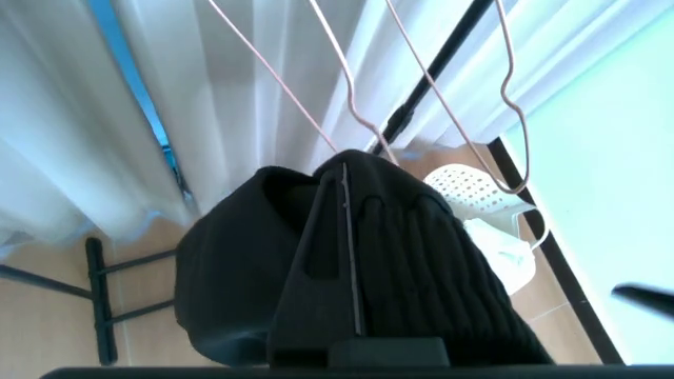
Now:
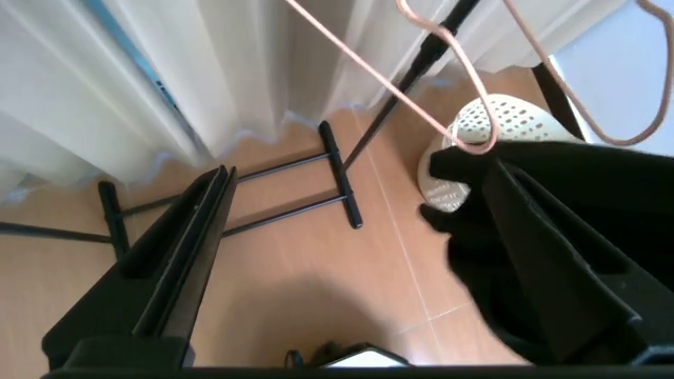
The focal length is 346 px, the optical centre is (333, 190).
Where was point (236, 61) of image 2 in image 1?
[234, 130]
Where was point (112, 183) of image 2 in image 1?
[99, 240]
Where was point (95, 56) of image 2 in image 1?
[119, 122]
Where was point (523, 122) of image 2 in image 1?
[481, 189]
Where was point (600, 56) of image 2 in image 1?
[540, 136]
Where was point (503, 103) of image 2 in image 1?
[463, 172]
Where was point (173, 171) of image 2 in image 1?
[161, 229]
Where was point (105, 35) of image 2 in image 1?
[134, 105]
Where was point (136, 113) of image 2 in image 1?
[139, 172]
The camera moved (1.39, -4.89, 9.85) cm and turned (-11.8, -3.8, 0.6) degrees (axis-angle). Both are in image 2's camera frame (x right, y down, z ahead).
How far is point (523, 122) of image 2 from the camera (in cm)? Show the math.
Match in image 1: (481, 189)
Lens distortion: small
Corrected for the turn = (481, 189) rotated by (11.8, 3.8, -0.6) degrees = (512, 114)
Shift in x = 512 − 523 = -11 px
Pixels from centre = 512 − 333 = 179 px
Depth = (focal length × move right − pixels from centre × move ahead) ÷ shift = (346 × 1.39 − 179 × 9.85) ÷ (-11) = (480.94 − 1763.15) ÷ (-11) = -1282.21 ÷ (-11) = 116.6 cm
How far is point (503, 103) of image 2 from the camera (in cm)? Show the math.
Match in image 1: (463, 172)
Lens distortion: small
Corrected for the turn = (463, 172) rotated by (11.8, 3.8, -0.6) degrees = (494, 96)
Shift in x = 494 − 503 = -9 px, too small to triangulate
Depth by eye ≈ 109.8 cm
